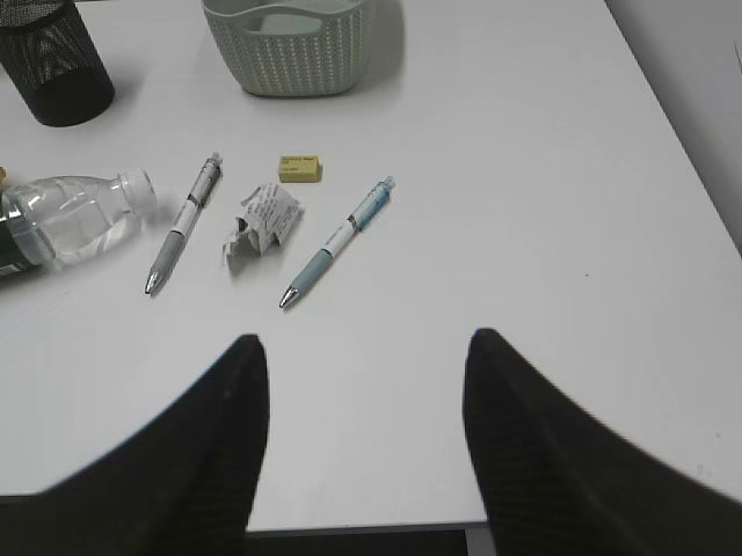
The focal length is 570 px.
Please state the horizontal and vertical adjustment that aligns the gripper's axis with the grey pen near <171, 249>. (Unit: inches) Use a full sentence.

In the gripper's frame, pointing the fingers straight at the grey pen near <171, 249> calls for a shift of 5.5 in to the left and 3.8 in down.

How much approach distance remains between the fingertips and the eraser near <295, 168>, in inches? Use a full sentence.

The along-axis distance from the fingertips to the eraser near <295, 168> works out to 14.1 in.

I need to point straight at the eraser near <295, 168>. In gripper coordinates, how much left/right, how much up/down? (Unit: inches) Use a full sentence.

To line the gripper up with the eraser near <295, 168> in its own frame, it should move 2.1 in to the left and 2.2 in down.

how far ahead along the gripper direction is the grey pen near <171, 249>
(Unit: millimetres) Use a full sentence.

The axial distance from the jaws to the grey pen near <171, 249> is 293 mm.

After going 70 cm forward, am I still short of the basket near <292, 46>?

No.

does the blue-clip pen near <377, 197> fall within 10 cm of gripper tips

No.

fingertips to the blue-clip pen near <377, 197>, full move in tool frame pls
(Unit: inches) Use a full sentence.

Using the gripper's own axes, the move from the fingertips to the blue-clip pen near <377, 197> is 0.5 in to the right, 2.7 in down and 12.9 in forward.

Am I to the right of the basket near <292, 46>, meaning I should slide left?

Yes.

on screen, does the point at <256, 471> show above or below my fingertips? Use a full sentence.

The point at <256, 471> appears below the fingertips in the shot.

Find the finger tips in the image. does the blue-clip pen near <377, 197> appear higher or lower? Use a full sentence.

In the image, the blue-clip pen near <377, 197> appears higher than the finger tips.

